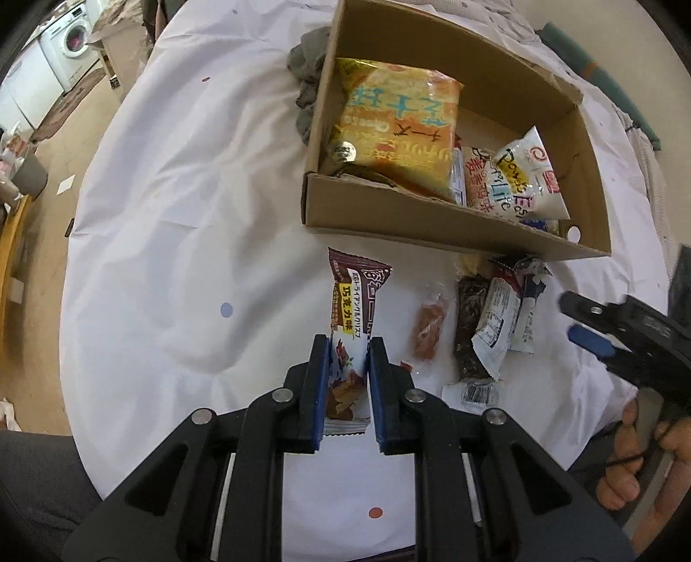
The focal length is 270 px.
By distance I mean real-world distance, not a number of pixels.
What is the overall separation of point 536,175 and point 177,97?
1.262 feet

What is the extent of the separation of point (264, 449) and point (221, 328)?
134 millimetres

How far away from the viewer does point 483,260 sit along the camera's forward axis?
0.218 metres

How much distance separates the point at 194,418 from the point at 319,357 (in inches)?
2.07

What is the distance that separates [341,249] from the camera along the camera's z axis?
0.658ft

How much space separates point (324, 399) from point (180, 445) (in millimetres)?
50

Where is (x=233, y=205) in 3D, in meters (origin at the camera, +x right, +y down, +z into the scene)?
(-0.091, -0.057, 0.195)

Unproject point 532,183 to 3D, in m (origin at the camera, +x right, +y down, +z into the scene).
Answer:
(0.160, -0.081, 0.179)

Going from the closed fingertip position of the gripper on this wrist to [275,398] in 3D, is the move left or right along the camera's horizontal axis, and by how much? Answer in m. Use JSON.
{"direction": "left", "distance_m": 0.022}

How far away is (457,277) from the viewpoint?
214 mm

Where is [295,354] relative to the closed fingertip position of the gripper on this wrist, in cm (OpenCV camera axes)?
(-3.5, 1.8, 4.4)

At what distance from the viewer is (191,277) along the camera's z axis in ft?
0.566

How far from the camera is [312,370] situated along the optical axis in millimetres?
91

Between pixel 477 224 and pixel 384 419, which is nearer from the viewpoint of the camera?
pixel 384 419

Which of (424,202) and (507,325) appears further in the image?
(507,325)

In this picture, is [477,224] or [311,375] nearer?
[311,375]

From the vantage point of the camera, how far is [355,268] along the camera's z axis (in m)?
0.119

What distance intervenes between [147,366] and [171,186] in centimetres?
15.6

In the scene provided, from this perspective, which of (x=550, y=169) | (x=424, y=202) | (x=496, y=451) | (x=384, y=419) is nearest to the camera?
(x=496, y=451)

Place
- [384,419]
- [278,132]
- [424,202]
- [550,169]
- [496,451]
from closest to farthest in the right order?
[496,451], [384,419], [424,202], [550,169], [278,132]

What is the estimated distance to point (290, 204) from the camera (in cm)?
20.5

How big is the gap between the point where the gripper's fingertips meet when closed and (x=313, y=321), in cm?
5.8

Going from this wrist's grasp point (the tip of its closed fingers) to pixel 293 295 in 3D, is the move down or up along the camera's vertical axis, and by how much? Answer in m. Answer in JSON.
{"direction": "up", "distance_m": 0.022}

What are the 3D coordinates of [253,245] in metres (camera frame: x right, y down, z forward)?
(-0.069, -0.024, 0.188)

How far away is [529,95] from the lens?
0.190 meters

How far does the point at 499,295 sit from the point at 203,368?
0.774ft

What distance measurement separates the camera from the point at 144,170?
0.195m
